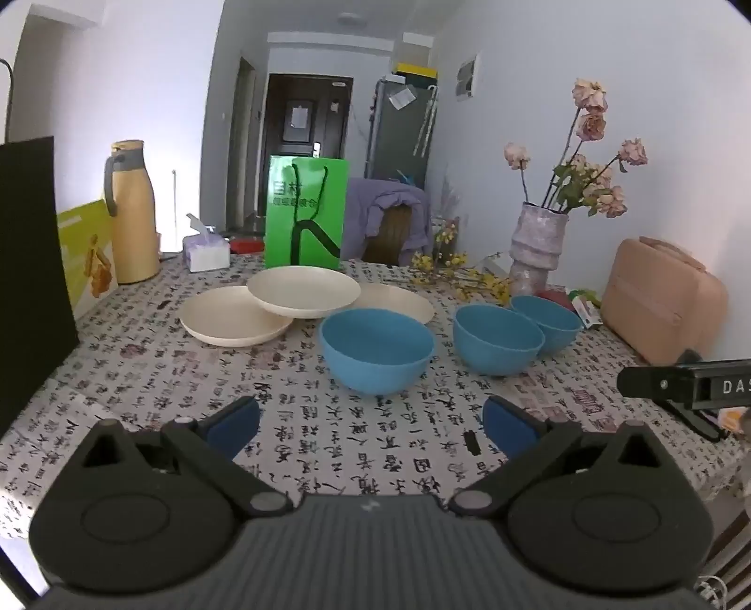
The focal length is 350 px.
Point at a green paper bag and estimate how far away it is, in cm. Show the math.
Position in the image: (308, 213)
Edges: (266, 210), (344, 216)
Apparent size = √((344 − 266)² + (216 − 210)²) = 78 px
True size ≈ 17.6 cm
Distance from the camera = focal length × true size ÷ apparent size = 350 × 17.6 ÷ 78 = 79.0 cm
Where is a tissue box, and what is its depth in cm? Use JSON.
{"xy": [207, 248], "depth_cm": 75.4}
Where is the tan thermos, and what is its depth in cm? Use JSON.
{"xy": [134, 211], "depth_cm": 60.9}
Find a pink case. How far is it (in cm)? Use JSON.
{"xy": [662, 300], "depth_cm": 56.7}
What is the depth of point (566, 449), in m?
0.070
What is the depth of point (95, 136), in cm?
219.3
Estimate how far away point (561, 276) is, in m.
1.223
